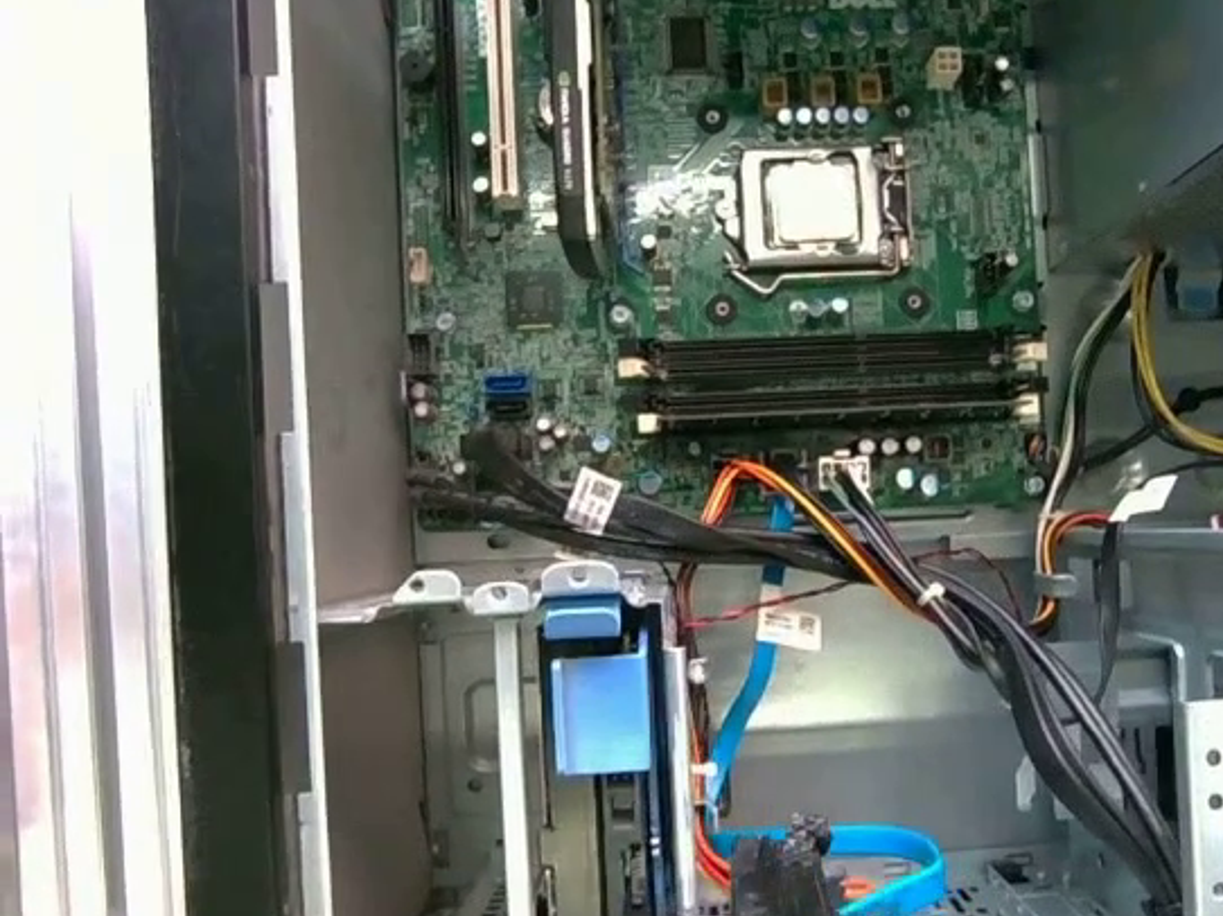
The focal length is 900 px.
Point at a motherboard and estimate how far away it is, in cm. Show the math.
Location: (718, 210)
Opposite edges: (405, 242), (1032, 242)
Size in pixels = 1032 - 405 = 627 px
Physical size ≈ 24.3 cm
Depth = focal length · physical size / size in pixels = 900 · 24.3 / 627 = 34.9 cm
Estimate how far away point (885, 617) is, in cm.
36.5
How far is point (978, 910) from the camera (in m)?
0.33
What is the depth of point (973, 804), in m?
0.36
